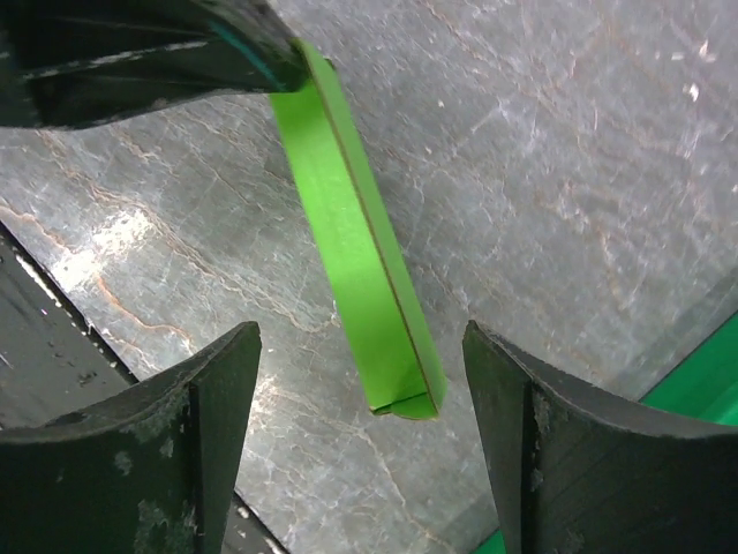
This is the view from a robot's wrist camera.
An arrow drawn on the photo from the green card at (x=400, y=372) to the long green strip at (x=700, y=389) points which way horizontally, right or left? right
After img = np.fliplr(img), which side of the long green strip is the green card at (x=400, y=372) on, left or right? right
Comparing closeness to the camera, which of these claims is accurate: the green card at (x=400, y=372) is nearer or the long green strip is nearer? the green card is nearer
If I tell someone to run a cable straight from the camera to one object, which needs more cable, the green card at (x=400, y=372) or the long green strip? the long green strip
